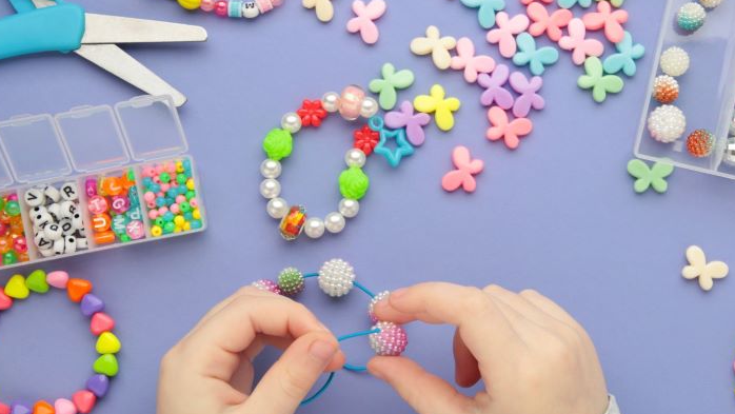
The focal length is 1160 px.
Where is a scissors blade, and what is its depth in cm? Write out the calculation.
Pixel: (137, 31)
Edge pixels: (84, 27), (207, 34)
Apparent size = √((207 − 84)² + (34 − 27)²) = 123 px
True size ≈ 4.7 cm
Depth = focal length × true size / apparent size = 1160 × 4.7 / 123 = 44.3 cm
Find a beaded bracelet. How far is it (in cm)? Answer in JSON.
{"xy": [4, 303], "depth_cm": 44.7}
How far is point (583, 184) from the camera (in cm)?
46.4
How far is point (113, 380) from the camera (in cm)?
45.0
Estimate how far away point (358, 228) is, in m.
0.458
